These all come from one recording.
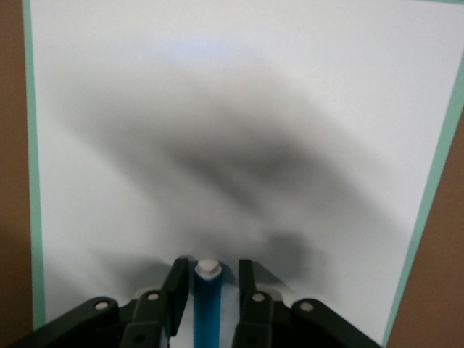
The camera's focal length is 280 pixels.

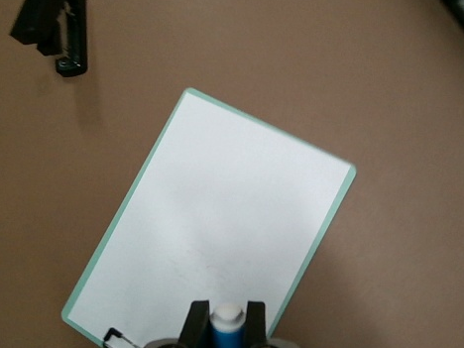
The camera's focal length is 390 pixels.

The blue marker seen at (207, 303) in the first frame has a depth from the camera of 15.5cm.
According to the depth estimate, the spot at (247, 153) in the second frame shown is 43.4cm from the camera.
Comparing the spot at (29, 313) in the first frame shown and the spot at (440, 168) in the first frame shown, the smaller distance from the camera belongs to the spot at (440, 168) in the first frame shown.
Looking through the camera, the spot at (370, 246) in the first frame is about 15.6cm away.
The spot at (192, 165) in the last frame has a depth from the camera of 44.6cm.
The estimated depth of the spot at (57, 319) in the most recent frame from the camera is 45.2cm.
